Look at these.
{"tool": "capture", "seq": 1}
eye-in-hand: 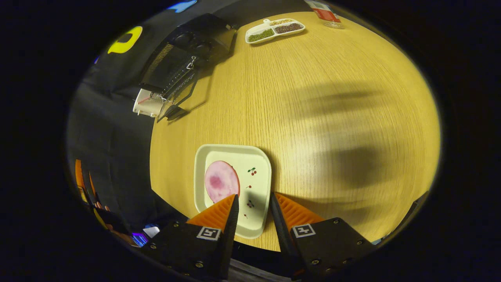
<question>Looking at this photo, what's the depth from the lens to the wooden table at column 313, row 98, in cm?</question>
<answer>13.6 centimeters</answer>
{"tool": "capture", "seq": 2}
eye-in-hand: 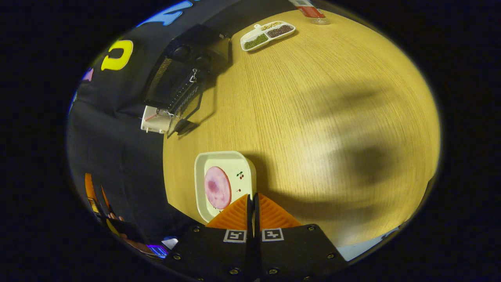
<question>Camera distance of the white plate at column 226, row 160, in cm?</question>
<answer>19.9 centimeters</answer>
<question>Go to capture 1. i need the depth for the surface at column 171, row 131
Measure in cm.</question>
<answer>36.3 centimeters</answer>
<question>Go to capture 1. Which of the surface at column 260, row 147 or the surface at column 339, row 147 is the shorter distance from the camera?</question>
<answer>the surface at column 339, row 147</answer>
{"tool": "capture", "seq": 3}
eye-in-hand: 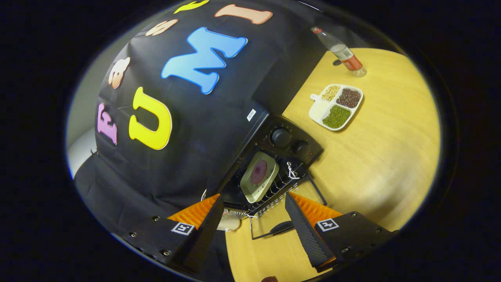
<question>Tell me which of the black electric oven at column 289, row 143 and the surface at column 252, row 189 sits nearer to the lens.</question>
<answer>the black electric oven at column 289, row 143</answer>
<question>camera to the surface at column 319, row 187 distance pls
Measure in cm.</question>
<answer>25.2 centimeters</answer>
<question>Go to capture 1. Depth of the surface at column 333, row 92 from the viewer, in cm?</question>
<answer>12.1 centimeters</answer>
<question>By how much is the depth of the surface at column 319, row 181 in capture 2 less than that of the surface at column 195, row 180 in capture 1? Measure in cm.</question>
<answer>7.4 centimeters</answer>
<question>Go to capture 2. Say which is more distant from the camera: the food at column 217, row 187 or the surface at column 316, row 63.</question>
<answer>the food at column 217, row 187</answer>
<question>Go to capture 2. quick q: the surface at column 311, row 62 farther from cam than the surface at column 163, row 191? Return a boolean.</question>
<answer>false</answer>
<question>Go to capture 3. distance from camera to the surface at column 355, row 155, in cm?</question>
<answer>19.9 centimeters</answer>
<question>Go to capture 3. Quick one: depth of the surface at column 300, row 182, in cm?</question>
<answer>30.7 centimeters</answer>
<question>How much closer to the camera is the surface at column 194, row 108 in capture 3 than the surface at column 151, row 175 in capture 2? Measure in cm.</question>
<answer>45.0 centimeters</answer>
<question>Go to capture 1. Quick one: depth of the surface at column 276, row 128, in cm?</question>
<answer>16.0 centimeters</answer>
